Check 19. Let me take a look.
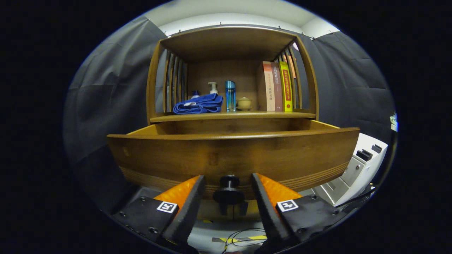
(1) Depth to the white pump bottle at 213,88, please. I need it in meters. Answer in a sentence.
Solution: The white pump bottle at 213,88 is at a depth of 0.608 meters.
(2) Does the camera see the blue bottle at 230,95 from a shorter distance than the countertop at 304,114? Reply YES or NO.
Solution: NO
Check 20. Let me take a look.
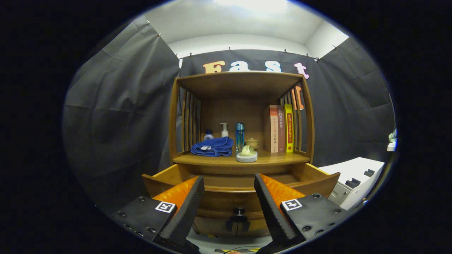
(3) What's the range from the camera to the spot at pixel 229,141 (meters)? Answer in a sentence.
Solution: Measured from the camera, the spot at pixel 229,141 is 0.595 meters away.
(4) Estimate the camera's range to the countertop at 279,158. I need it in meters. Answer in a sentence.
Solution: From the lens, the countertop at 279,158 is about 0.422 meters away.
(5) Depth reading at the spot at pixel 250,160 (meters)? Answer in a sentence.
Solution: The spot at pixel 250,160 is at a depth of 0.399 meters.
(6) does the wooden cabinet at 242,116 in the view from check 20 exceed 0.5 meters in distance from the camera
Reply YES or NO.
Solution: YES
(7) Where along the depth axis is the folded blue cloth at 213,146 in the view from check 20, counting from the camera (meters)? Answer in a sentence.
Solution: Along the camera's viewing axis, the folded blue cloth at 213,146 in the view from check 20 is 0.531 meters out.
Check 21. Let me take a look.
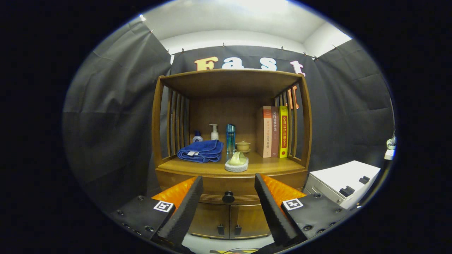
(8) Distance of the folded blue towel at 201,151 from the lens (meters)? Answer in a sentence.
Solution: Seen from the camera, the folded blue towel at 201,151 lies at a depth of 0.483 meters.
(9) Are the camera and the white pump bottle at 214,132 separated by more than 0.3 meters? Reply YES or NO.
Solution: YES
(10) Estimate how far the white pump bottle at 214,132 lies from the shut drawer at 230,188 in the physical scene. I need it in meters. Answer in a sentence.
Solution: The estimated distance from the white pump bottle at 214,132 to the shut drawer at 230,188 is 0.410 meters.
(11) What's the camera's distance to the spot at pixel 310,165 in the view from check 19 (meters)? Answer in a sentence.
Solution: The distance between the lens and the spot at pixel 310,165 in the view from check 19 is 0.146 meters.
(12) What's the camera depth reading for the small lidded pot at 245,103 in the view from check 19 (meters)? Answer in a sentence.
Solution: The small lidded pot at 245,103 in the view from check 19 sits 0.574 meters from the camera.
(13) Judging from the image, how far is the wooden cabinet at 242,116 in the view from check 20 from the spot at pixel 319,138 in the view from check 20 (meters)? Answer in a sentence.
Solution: The wooden cabinet at 242,116 in the view from check 20 and the spot at pixel 319,138 in the view from check 20 sit about 0.943 meters from each other.
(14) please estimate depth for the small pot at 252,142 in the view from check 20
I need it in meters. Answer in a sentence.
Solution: From where the picture was taken, the small pot at 252,142 in the view from check 20 is about 0.663 meters away.
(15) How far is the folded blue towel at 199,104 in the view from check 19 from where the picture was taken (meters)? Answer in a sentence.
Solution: The folded blue towel at 199,104 in the view from check 19 lies at roughly 0.423 meters from the camera.
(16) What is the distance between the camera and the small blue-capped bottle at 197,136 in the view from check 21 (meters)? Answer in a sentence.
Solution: The distance between the lens and the small blue-capped bottle at 197,136 in the view from check 21 is 0.676 meters.
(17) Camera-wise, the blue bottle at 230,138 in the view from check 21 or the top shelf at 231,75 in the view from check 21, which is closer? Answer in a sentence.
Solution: Of the two, the blue bottle at 230,138 in the view from check 21 and the top shelf at 231,75 in the view from check 21, the one nearest the camera is the top shelf.
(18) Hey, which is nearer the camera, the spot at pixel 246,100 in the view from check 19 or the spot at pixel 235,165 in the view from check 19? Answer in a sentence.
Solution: Depth-wise, of the spot at pixel 246,100 in the view from check 19 and the spot at pixel 235,165 in the view from check 19, the nearer is the spot at pixel 235,165 in the view from check 19.
